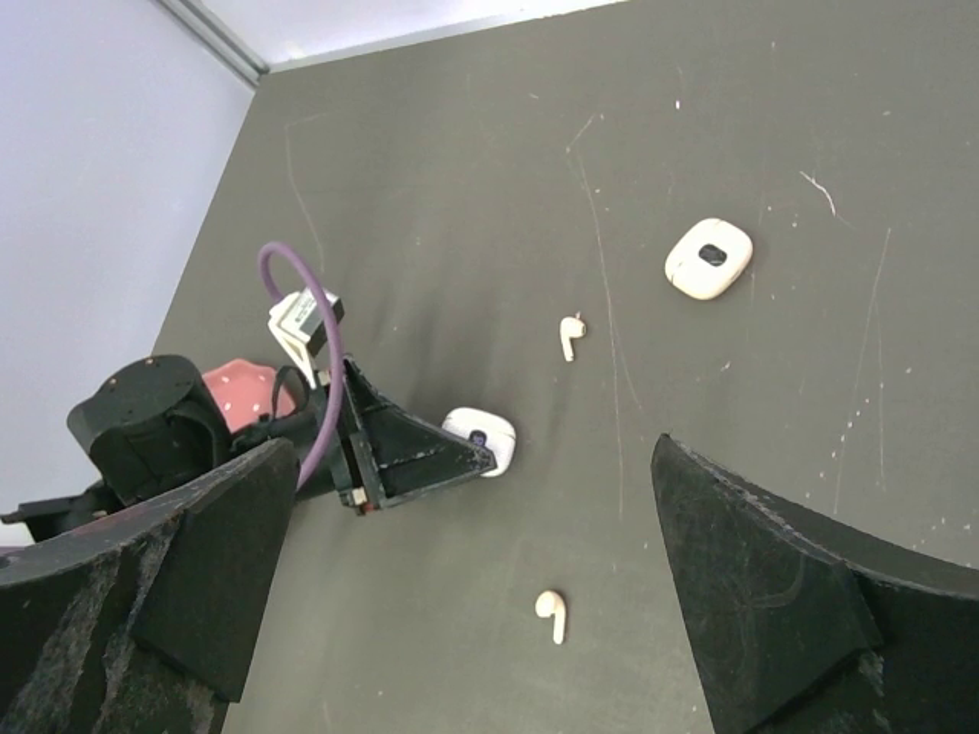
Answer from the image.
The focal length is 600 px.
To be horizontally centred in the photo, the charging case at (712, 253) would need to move left.
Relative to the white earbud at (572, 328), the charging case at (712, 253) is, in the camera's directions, 8.5 cm right, 4.6 cm up and 4.7 cm back.
